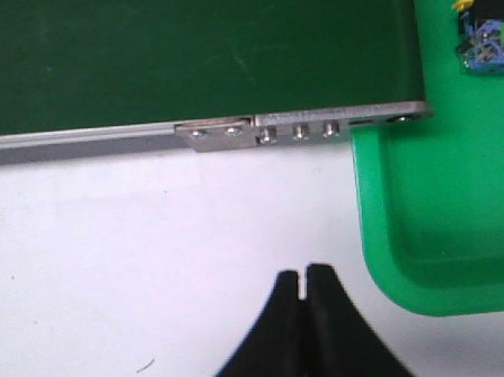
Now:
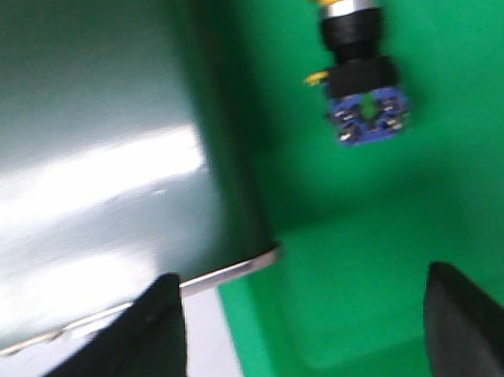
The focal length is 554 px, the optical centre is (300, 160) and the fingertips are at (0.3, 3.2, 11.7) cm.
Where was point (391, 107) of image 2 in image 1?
out of view
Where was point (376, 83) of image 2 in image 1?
out of view
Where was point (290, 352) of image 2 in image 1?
[402, 236]
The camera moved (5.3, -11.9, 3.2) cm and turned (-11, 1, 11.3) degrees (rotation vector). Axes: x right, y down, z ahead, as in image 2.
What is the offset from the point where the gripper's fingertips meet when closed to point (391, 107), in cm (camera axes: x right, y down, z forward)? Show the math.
In image 1: out of view, so can't triangulate
Depth by eye ~ 24.8 cm
Right of the camera = (x - centre x) * depth / focal length = (391 - 300) * 24.8 / 554 = 4.1 cm
Down from the camera = (y - centre y) * depth / focal length = (107 - 160) * 24.8 / 554 = -2.4 cm
From the fingertips = (right, down, depth) - fingertips = (4.1, -2.4, 24.8) - (0.3, 3.2, 11.7) = (3.8, -5.6, 13.1) cm
Is that point where the fingertips would close? no
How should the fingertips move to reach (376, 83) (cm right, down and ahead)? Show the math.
In image 1: out of view, so can't triangulate
Depth by eye ~ 24.6 cm
Right of the camera = (x - centre x) * depth / focal length = (376 - 300) * 24.6 / 554 = 3.4 cm
Down from the camera = (y - centre y) * depth / focal length = (83 - 160) * 24.6 / 554 = -3.4 cm
From the fingertips = (right, down, depth) - fingertips = (3.4, -3.4, 24.6) - (0.3, 3.2, 11.7) = (3.1, -6.6, 12.9) cm
Is that point where the fingertips would close? no
